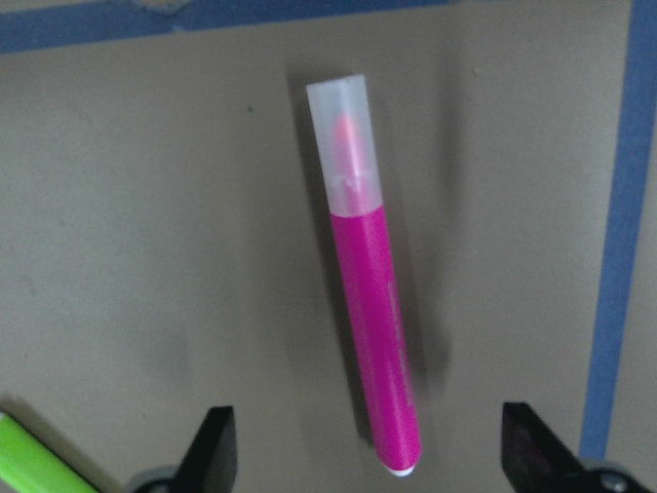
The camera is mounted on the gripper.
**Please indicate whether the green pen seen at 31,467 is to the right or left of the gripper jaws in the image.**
left

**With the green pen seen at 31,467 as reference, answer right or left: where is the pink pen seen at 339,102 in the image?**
right

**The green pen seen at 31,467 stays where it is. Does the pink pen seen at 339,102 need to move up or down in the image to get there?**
down

